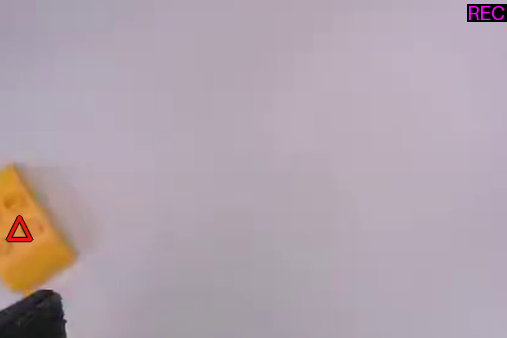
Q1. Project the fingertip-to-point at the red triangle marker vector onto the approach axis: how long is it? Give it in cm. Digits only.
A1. 12.2

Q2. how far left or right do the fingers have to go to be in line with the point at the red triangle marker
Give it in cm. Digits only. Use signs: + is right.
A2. -13.7

